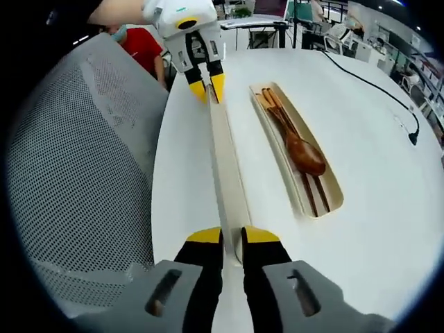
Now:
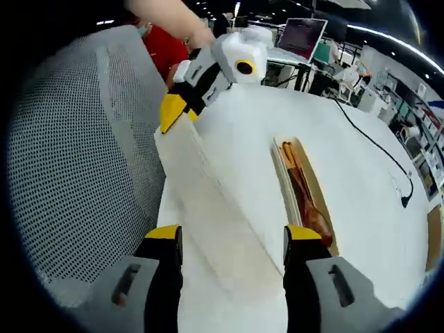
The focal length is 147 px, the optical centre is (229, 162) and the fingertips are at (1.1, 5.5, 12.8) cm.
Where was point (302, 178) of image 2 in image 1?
[284, 115]
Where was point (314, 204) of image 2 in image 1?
[300, 136]
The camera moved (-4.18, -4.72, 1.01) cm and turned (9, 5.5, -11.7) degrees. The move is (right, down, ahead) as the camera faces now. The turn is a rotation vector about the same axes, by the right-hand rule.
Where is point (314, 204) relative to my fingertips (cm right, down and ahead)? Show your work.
Same point in image 1: (300, 136)
Lens distortion: too large to triangulate
Depth by eye ≈ 18.4 cm
Right of the camera ≈ 12.5 cm
Down from the camera ≈ 6.1 cm
From the fingertips = (right, down, depth) − fingertips = (12.5, 6.1, 18.4) − (1.1, 5.5, 12.8) = (11.4, 0.6, 5.6) cm
Would closing now pinch that exact spot? no
